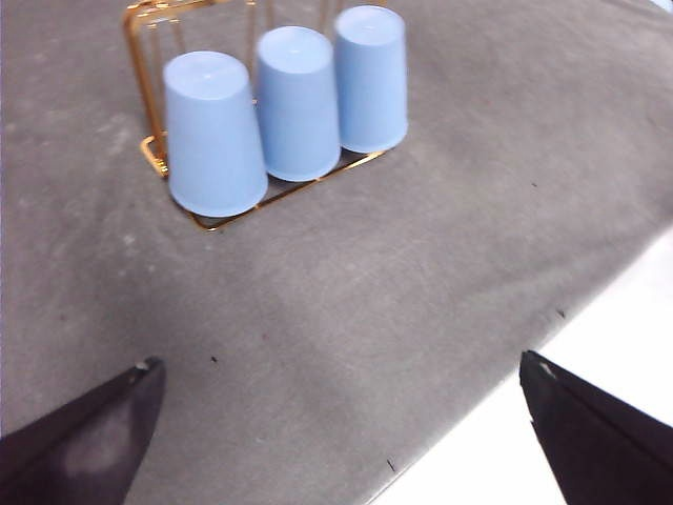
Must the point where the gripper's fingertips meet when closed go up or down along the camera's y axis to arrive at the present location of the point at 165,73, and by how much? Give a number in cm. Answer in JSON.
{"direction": "up", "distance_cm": 15.4}

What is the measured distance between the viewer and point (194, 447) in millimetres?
348

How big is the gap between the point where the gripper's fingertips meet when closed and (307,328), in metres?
0.290

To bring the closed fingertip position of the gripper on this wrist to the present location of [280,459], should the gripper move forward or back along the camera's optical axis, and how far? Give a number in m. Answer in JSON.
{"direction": "forward", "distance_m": 0.230}

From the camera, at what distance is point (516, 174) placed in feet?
1.808

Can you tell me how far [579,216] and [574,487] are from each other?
49.0cm

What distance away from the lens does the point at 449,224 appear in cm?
49.6

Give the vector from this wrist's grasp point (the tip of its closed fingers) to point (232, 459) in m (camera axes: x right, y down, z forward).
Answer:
(-0.082, 0.120, 0.225)

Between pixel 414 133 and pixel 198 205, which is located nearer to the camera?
pixel 198 205

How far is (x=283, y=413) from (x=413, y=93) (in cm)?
41.7

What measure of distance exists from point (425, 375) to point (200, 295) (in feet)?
0.668

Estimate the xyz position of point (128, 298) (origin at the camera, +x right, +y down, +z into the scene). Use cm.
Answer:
(-17.9, 3.8, 39.8)

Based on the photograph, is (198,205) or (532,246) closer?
(198,205)

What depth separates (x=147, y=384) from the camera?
113 mm

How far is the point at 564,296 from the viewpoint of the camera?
0.470m

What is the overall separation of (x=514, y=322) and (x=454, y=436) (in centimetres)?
12.5

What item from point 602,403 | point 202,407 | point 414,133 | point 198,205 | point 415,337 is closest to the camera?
point 602,403

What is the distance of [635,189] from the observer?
56.9 centimetres

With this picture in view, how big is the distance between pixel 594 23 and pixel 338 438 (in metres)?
0.749

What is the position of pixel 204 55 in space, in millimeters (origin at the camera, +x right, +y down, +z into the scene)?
(-100, -141, 342)

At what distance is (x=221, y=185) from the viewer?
1.241 feet

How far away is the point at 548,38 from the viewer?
70.9 cm

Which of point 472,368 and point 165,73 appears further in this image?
point 472,368

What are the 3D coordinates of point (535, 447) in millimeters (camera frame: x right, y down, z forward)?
(155, 158, 388)

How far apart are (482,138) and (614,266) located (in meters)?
0.205

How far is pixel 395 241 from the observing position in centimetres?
47.3

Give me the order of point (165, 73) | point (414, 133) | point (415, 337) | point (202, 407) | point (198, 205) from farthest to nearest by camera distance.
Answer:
point (414, 133) → point (415, 337) → point (198, 205) → point (202, 407) → point (165, 73)
